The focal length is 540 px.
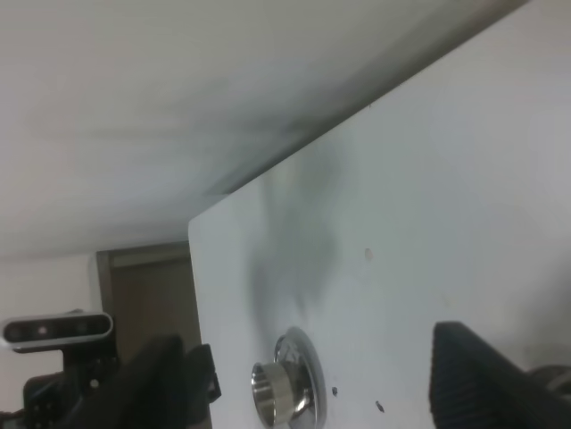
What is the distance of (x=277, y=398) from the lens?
462 mm

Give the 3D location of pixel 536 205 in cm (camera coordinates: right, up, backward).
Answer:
(11.6, 0.6, -24.9)

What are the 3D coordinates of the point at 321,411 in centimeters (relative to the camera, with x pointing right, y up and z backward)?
(3.3, -17.0, -47.5)

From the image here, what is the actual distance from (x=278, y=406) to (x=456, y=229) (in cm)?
24.3

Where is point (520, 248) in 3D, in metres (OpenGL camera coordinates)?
(0.114, -0.015, -0.260)

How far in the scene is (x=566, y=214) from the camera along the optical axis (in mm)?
236

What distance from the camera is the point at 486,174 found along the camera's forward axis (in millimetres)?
276

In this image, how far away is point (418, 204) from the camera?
0.330 m

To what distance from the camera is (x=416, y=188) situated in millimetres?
331

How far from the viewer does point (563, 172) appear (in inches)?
9.27

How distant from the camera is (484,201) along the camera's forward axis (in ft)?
0.915

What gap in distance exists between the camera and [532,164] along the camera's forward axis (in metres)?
0.250

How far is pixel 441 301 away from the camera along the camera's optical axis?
31.7 centimetres
